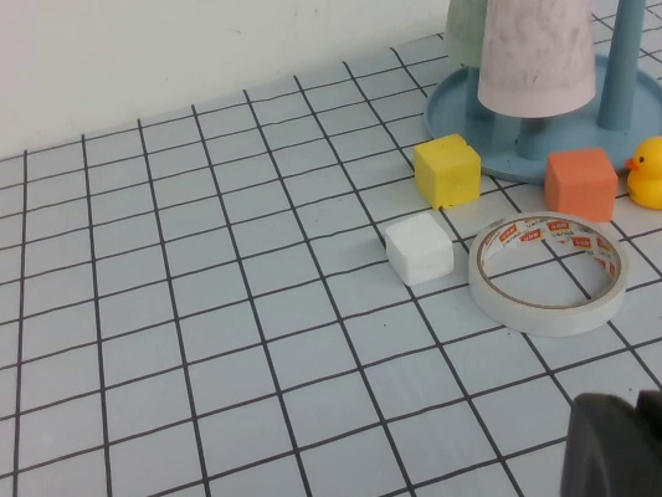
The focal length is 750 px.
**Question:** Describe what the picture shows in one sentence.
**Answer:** A white surface with a black grid holds yellow, white and orange cubes, a roll of tape, a yellow rubber duck and a blue stand with cups on its posts, with part of a dark gripper at the lower right.

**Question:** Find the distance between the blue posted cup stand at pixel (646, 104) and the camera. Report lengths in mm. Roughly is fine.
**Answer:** 592 mm

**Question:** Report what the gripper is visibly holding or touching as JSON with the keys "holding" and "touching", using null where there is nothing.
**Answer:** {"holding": null, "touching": null}

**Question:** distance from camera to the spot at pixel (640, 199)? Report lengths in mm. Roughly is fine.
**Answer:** 500 mm

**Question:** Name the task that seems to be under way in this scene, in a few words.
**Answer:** Handling small objects on a tabletop

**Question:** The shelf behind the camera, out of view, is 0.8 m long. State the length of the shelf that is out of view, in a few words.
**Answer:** 0.8 m

